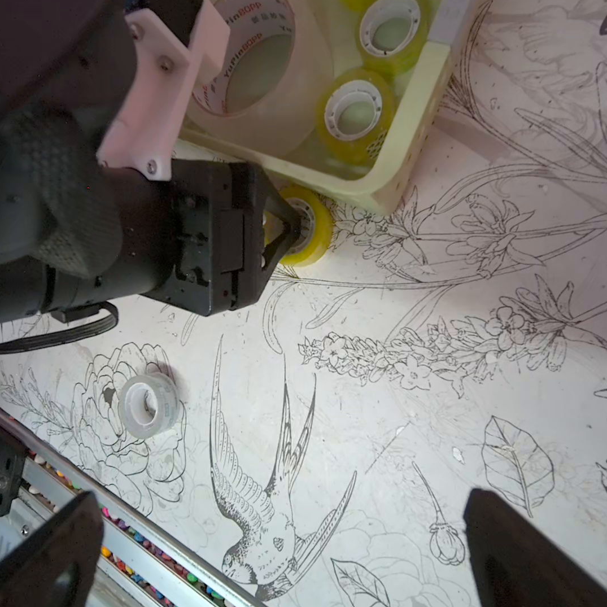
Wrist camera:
### remaining TCP advance to the storage box located at [428, 96] (centimeters)?
Close to 11.3 centimeters.

### The storage box located at [428, 96] - up or down from the gripper's centerline in the wrist image?
Shift up, then it points at the storage box located at [428, 96].

### alignment move for the large tape roll located at [305, 84] (centimeters)?
1.1 centimeters to the right and 9.3 centimeters up in the gripper frame.

### The large tape roll located at [305, 84] — how far ahead of the fingertips along the approach axis (centimeters)?
That'd be 20.1 centimeters.

### Exercise: find the lateral displacement from the fingertips to the storage box located at [428, 96]. Report lengths in centimeters.
Should be 5.8 centimeters to the right.

